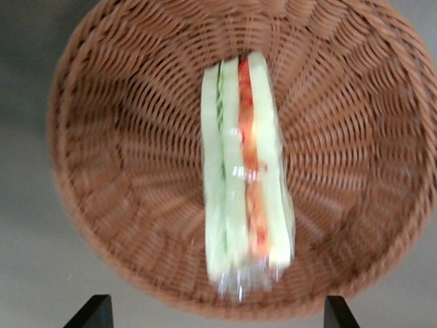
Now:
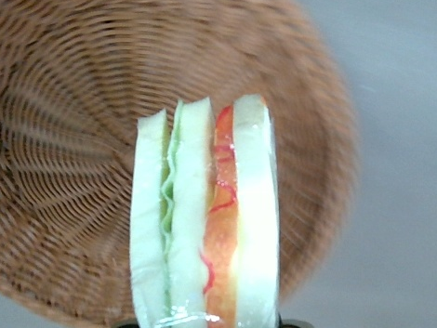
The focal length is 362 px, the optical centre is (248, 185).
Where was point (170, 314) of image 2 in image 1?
moved
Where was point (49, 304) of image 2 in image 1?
[134, 271]
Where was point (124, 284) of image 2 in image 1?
[196, 264]
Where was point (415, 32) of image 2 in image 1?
out of view
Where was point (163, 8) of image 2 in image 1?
[289, 25]
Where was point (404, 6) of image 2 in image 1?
out of view
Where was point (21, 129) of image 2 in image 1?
[138, 113]
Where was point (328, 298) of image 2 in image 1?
[375, 306]
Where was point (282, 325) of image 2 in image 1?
on the gripper
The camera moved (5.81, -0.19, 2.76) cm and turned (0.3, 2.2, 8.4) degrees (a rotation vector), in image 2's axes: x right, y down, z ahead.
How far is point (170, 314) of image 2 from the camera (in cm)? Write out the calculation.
Same point in image 1: it moved, so can't triangulate
Estimated depth: about 10.8 cm
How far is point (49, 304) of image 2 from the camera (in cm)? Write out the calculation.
Same point in image 1: (134, 271)
Lens distortion: small
Without the rotation = (134, 271) rotated by (-0.3, -2.2, -8.4) degrees = (133, 291)
Parallax in x = 133 - 49 = 84 px
Pixels from centre = 133 - 248 = -115 px
Depth = (focal length * move right - pixels from centre * move ahead) / parallax = (362 * 5.81 - (-115) * 2.76) / 84 = (2103.22 - (-317.4)) / 84 = 2420.62 / 84 = 28.8 cm
